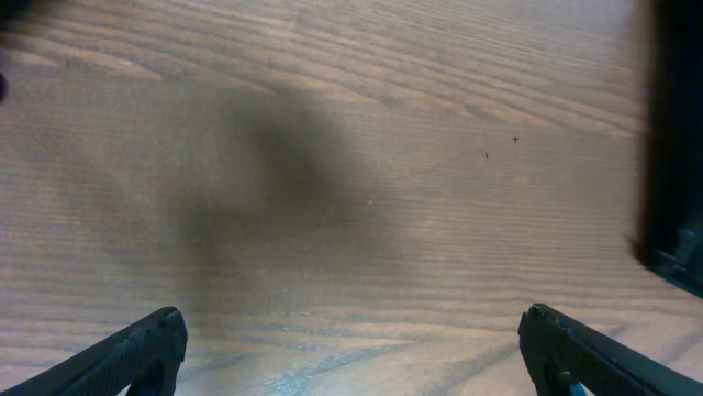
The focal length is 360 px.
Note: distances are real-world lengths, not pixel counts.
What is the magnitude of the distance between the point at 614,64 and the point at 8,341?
0.561 metres

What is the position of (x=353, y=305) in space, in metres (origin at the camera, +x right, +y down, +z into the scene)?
(-0.001, 0.071, 0.237)

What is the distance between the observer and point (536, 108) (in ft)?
1.113

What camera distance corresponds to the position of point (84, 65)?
235mm

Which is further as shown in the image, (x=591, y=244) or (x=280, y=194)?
(x=591, y=244)

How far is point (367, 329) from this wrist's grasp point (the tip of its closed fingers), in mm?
150

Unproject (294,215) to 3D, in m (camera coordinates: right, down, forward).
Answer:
(-0.041, 0.011, 0.245)

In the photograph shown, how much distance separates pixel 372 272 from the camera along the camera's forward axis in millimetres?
248

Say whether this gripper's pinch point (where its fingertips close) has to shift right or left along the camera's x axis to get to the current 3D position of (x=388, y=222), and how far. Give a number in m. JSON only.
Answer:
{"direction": "right", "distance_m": 0.026}

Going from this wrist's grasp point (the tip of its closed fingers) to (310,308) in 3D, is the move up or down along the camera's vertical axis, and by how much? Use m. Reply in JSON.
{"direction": "down", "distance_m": 0.037}

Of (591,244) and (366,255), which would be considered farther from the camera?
(591,244)

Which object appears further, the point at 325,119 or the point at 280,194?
the point at 325,119

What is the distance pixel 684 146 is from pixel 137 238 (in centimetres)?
52.6

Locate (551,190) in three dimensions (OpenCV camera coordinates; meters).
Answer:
(0.175, -0.007, 0.314)

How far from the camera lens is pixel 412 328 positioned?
243 millimetres

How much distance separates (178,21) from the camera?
0.264 meters

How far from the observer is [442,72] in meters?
0.320

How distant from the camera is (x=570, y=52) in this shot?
379 mm

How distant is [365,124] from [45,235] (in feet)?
0.709

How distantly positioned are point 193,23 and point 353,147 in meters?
0.152

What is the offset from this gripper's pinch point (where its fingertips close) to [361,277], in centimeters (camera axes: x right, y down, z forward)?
(0.6, 2.0, 14.9)

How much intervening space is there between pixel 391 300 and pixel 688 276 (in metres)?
0.282

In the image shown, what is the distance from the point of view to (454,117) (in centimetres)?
30.9

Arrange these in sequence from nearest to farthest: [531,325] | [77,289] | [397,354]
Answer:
[531,325], [77,289], [397,354]

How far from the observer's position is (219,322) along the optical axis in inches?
8.36

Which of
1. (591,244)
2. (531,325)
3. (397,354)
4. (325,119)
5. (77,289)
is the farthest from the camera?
(591,244)

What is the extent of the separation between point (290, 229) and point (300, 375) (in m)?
0.091
